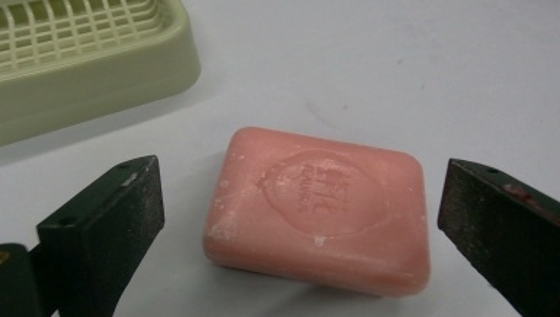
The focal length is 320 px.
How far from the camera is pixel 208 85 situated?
0.570ft

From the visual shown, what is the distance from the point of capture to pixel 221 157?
5.91 inches

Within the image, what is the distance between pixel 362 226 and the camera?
10.9 centimetres

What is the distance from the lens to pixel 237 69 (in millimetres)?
182

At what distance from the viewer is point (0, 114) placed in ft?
0.43

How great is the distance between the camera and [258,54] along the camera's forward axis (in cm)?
19.0

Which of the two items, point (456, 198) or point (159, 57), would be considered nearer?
point (456, 198)

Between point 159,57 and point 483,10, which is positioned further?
point 483,10

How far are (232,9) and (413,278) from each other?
0.633ft

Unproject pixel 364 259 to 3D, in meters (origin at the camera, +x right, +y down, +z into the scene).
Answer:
(0.027, 0.033, 0.104)

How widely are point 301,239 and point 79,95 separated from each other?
0.393ft

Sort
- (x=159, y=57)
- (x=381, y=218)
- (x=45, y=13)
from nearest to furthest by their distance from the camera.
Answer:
(x=381, y=218) < (x=159, y=57) < (x=45, y=13)

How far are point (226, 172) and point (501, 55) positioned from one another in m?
0.20

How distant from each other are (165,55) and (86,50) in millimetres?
47

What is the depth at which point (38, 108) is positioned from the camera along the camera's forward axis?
5.38 inches

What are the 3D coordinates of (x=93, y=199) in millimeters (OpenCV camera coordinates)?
(-40, 9, 67)

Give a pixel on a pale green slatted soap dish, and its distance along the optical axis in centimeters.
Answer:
(56, 47), 15.6 centimeters

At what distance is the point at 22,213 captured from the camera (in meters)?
0.13
